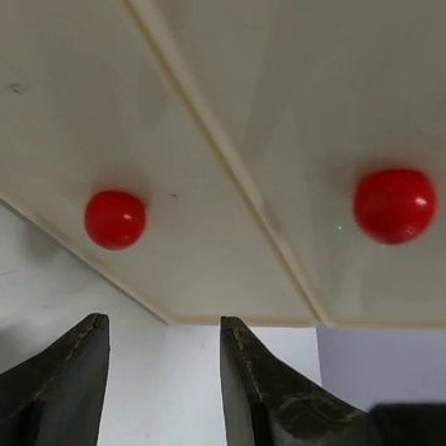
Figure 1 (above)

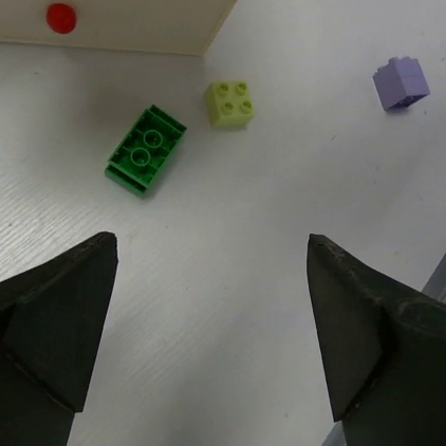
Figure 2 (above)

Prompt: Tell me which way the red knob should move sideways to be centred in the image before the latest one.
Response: left

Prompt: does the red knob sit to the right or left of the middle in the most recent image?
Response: left

